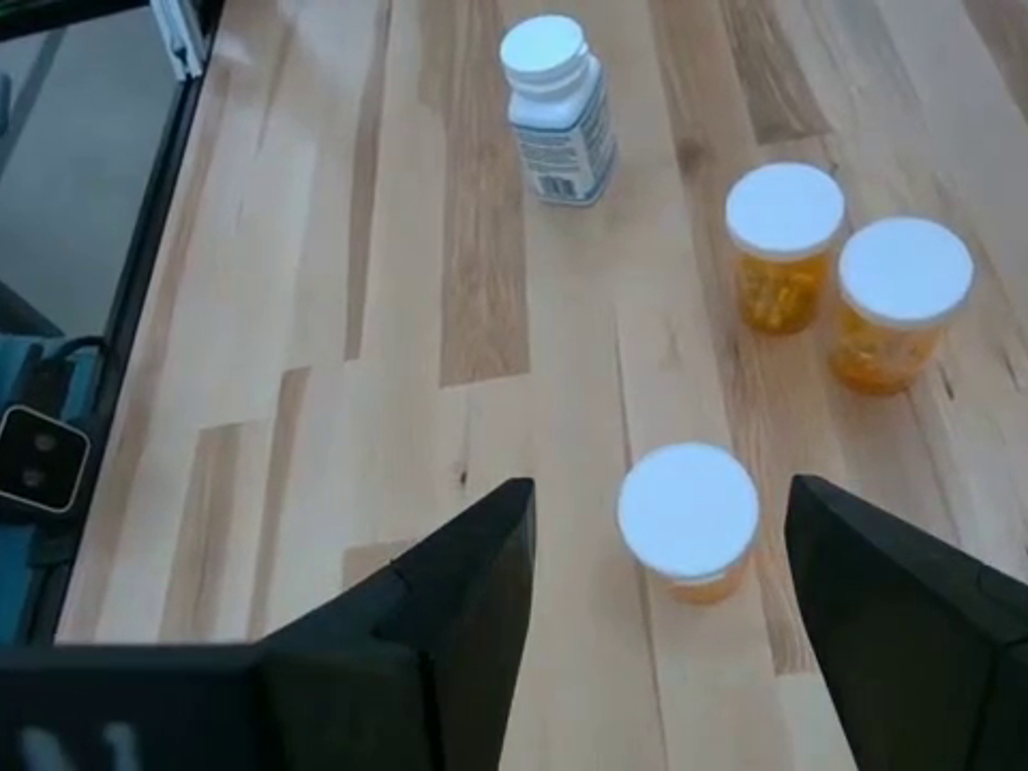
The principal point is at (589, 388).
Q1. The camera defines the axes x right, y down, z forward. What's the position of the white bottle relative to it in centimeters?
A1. (-2.0, -14.5, 31.1)

